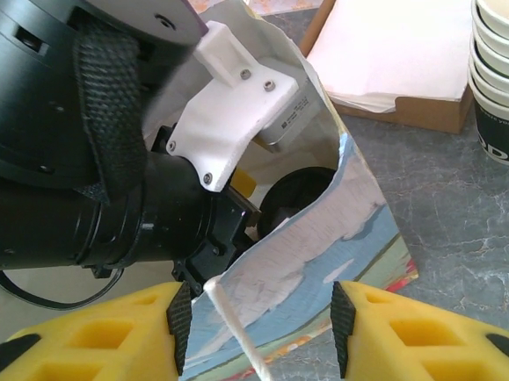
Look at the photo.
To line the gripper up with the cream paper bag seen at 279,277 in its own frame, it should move 9 millimetres to the right and 39 millimetres down.
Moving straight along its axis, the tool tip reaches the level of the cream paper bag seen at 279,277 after 48 millimetres.
